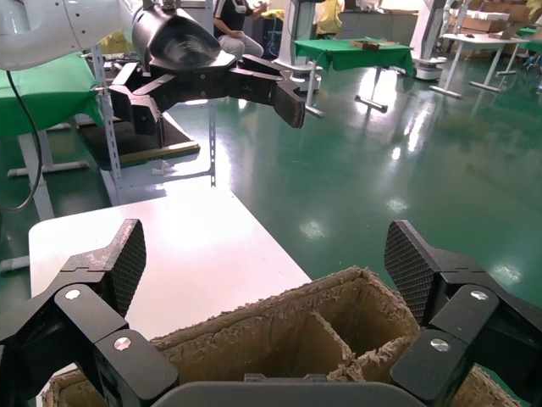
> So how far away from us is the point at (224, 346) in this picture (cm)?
41.5
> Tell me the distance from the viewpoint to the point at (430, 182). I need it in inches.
115.9
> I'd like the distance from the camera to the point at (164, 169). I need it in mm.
1794
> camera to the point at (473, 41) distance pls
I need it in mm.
5311
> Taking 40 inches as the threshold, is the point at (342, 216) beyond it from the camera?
Yes
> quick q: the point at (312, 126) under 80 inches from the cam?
No
